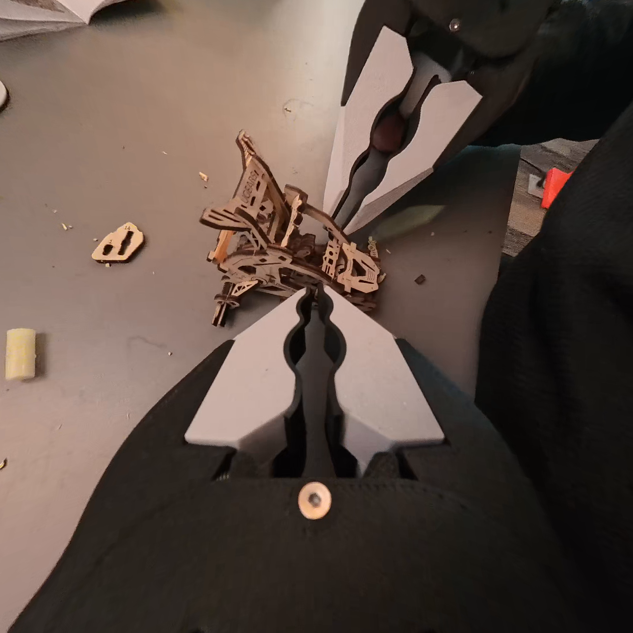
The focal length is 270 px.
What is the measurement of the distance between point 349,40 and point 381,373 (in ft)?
1.324

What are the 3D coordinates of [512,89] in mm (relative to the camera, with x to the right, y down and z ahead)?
(103, -120, 140)

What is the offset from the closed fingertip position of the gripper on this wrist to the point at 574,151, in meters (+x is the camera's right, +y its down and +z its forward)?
(1.508, -0.946, 1.399)

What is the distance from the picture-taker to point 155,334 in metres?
0.155

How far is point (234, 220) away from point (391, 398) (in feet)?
0.330

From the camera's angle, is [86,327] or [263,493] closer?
[263,493]

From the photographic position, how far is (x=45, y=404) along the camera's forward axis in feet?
0.442

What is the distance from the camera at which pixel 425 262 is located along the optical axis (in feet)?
0.675

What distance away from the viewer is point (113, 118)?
209 millimetres

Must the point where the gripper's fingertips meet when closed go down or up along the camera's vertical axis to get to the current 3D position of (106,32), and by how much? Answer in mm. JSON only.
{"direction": "up", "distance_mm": 246}

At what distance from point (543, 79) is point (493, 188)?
76mm

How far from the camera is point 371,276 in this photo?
0.166 meters

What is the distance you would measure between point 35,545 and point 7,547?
1.0 centimetres

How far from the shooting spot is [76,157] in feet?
0.625

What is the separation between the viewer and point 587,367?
0.100 metres

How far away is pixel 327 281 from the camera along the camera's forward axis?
14.8cm

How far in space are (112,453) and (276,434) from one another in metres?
0.117

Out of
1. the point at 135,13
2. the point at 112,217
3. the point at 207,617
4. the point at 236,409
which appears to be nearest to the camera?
the point at 207,617

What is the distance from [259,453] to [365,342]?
0.048 meters

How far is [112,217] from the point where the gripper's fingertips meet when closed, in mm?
148

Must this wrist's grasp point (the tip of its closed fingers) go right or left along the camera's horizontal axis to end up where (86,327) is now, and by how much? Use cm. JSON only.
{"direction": "left", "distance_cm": 13.1}

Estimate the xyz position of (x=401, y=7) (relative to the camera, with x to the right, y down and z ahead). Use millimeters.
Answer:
(43, -156, 134)

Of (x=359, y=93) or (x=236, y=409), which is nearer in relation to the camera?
(x=236, y=409)

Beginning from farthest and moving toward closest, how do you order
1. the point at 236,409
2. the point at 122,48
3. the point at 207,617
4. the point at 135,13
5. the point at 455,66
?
the point at 135,13
the point at 122,48
the point at 455,66
the point at 236,409
the point at 207,617

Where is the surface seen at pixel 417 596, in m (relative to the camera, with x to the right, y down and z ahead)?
(0.015, 0.041, 0.039)

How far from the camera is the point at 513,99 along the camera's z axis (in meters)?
0.142
